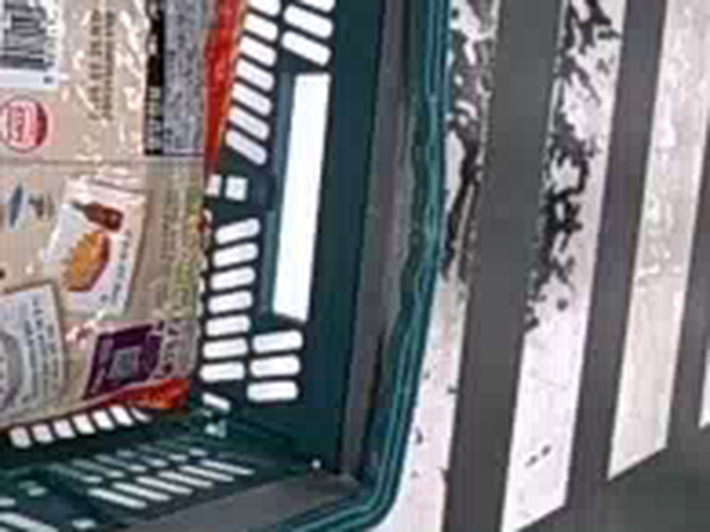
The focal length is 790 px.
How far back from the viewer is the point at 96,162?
23.4 cm

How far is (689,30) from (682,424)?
1624 mm

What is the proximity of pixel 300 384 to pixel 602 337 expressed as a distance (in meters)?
2.644

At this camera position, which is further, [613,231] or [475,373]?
[613,231]

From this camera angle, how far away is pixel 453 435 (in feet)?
7.086

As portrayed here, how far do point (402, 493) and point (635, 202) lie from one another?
1.383 meters

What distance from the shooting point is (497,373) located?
7.496 feet

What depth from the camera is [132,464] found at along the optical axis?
26.1 cm

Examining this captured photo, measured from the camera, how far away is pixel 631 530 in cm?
329.4

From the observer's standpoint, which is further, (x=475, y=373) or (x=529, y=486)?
(x=529, y=486)

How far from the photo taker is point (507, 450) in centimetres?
240.9

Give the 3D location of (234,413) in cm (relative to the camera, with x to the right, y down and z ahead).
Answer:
(-4.7, 5.6, 30.3)

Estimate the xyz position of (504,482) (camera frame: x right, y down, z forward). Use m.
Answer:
(0.415, 0.622, 2.429)

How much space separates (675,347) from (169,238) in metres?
3.373

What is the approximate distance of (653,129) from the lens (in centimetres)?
284.9

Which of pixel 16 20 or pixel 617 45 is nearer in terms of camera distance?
pixel 16 20

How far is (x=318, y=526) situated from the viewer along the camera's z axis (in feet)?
0.786

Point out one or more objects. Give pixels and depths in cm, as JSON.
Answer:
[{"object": "snack bag", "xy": [71, 140], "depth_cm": 22.6}, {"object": "barcode", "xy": [27, 20], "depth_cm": 20.9}]
